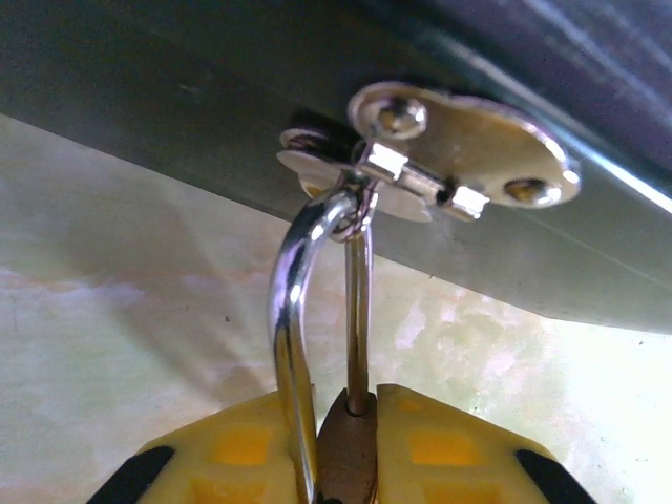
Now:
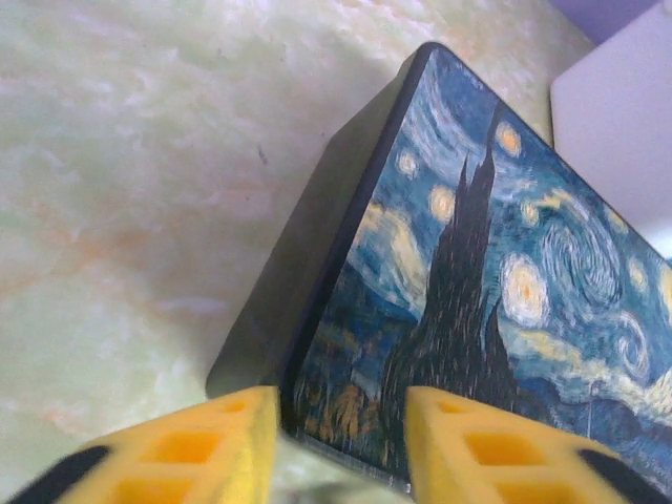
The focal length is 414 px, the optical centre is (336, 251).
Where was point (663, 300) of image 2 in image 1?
out of view
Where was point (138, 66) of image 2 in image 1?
out of view
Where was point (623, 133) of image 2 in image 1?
out of view
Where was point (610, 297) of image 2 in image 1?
out of view
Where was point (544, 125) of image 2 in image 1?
out of view
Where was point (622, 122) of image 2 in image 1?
out of view
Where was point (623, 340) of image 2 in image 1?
out of view
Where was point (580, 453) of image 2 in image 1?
on the gripper
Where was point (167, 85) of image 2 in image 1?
out of view
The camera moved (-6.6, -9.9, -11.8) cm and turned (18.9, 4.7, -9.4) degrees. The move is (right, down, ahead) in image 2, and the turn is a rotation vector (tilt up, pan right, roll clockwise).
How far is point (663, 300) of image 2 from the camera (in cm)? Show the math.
In image 1: out of view, so can't triangulate
Depth ≈ 23.4 cm
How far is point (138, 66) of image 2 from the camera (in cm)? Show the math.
In image 1: out of view, so can't triangulate
Depth ≈ 20.1 cm
